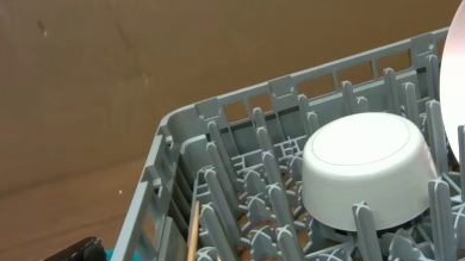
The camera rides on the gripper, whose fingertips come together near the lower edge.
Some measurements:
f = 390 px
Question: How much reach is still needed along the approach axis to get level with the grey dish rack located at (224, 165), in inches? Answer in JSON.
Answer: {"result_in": 12.8}

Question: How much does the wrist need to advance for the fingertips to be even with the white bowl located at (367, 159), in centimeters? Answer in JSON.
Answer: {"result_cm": 17.5}

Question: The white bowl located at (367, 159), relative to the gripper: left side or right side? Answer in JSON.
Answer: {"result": "right"}

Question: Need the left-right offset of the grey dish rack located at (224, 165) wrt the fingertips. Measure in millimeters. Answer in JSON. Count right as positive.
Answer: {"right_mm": -81}

